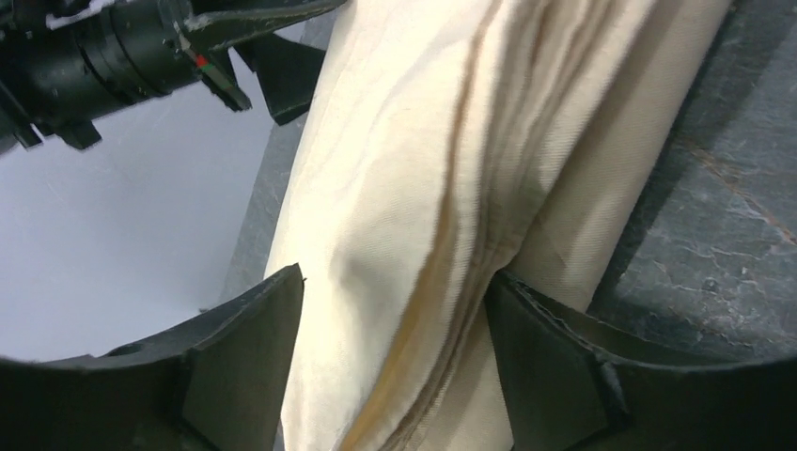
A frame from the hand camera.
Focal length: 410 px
Prompt: Estimate the straight-line distance from the gripper tips to the cloth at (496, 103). (Unit: millimeters) Roughly is fine. Number only.
Response: 70

